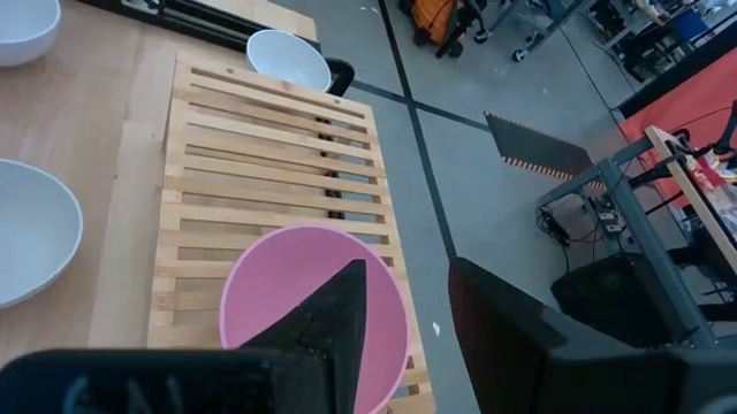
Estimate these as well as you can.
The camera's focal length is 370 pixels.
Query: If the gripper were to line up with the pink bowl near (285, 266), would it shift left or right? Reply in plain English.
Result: Aligning the TCP with the pink bowl near (285, 266) requires a shift to the left.
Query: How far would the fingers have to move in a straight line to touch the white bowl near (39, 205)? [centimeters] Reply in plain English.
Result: Distance from the fingertips to the white bowl near (39, 205): 44.7 centimetres.
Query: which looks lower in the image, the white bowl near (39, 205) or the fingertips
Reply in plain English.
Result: In the image, the fingertips appear lower than the white bowl near (39, 205).
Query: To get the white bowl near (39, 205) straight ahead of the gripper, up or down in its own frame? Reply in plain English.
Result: For pointing at the white bowl near (39, 205), the required vertical shift in the gripper frame is down.
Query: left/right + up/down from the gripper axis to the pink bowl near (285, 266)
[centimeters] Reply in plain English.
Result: The in-plane displacement from the gripper axis to the pink bowl near (285, 266) amounts to 8.1 centimetres to the left and 9.5 centimetres down.
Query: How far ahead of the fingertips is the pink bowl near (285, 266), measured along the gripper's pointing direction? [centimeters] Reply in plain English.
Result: Depth-wise, along the approach, the pink bowl near (285, 266) lies in front of the fingers by 17.2 centimetres.
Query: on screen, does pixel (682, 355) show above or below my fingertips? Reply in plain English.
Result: Pixel (682, 355) appears below the fingertips in the picture.
